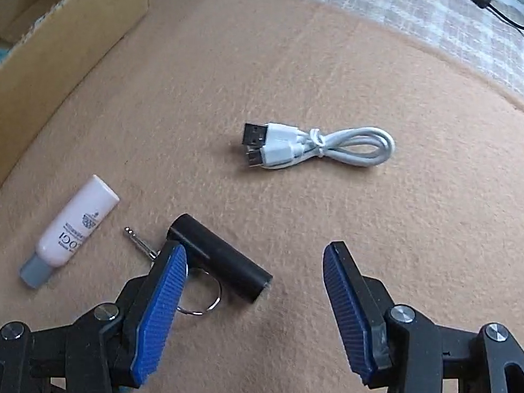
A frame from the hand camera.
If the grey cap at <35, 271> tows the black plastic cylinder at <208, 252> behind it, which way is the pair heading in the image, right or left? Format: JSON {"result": "left"}
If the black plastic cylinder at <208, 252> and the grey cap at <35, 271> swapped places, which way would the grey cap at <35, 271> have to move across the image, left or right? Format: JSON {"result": "right"}
